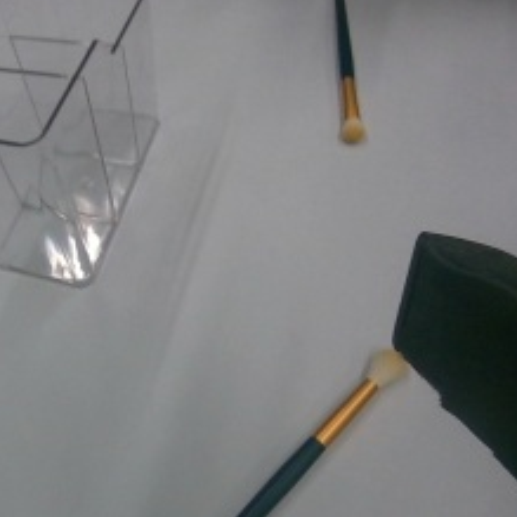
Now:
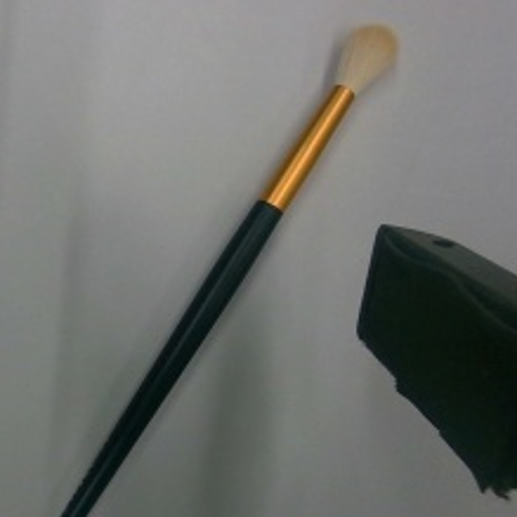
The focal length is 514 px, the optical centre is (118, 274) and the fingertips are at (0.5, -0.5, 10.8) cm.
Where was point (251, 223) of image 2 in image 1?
[303, 449]
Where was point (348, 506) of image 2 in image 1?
out of view
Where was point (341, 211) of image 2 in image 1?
[368, 457]
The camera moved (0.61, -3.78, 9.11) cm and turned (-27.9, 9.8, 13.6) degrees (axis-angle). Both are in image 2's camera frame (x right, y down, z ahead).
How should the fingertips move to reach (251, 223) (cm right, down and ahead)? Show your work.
Match in image 1: (303, 449)
Lens distortion: small
Without the rotation = (303, 449) rotated by (27.9, -9.8, -13.6) degrees = (209, 157)
Shift in y = 157 - 223 = -66 px
Pixels from centre = 157 - 274 = -117 px
Depth = (focal length * move down - pixels from centre * move ahead) / shift = (514 * (-3.78) - (-117) * 9.11) / (-66) = (-1942.92 - (-1065.87)) / (-66) = -877.05 / (-66) = 13.3 cm
Right of the camera = (x - centre x) * depth / focal length = (251 - 118) * 13.3 / 514 = 3.4 cm
Down from the camera = (y - centre y) * depth / focal length = (223 - 274) * 13.3 / 514 = -1.3 cm
From the fingertips = (right, down, depth) - fingertips = (3.4, -1.3, 13.3) - (0.5, -0.5, 10.8) = (2.9, -0.8, 2.5) cm
Between the fingers? no
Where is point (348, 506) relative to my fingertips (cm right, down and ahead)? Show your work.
Match in image 1: out of view, so can't triangulate
Estimated depth ~ 13.6 cm
Right of the camera = (x - centre x) * depth / focal length = (348 - 118) * 13.6 / 514 = 6.1 cm
Down from the camera = (y - centre y) * depth / focal length = (506 - 274) * 13.6 / 514 = 6.1 cm
From the fingertips = (right, down, depth) - fingertips = (6.1, 6.1, 13.6) - (0.5, -0.5, 10.8) = (5.6, 6.6, 2.8) cm
Between the fingers? no
